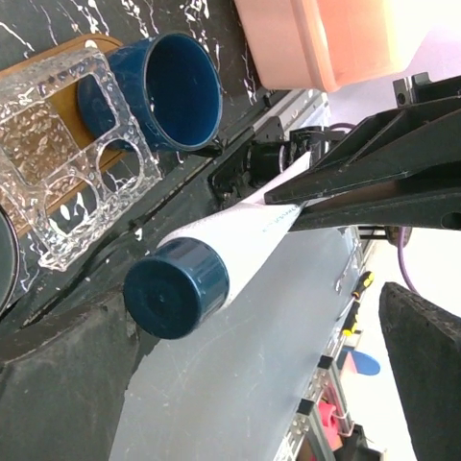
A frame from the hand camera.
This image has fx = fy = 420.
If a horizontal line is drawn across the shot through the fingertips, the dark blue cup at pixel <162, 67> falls above it.
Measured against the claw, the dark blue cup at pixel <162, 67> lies left.
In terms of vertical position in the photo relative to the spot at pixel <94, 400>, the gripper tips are further up.
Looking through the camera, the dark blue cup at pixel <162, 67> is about 0.358m away.
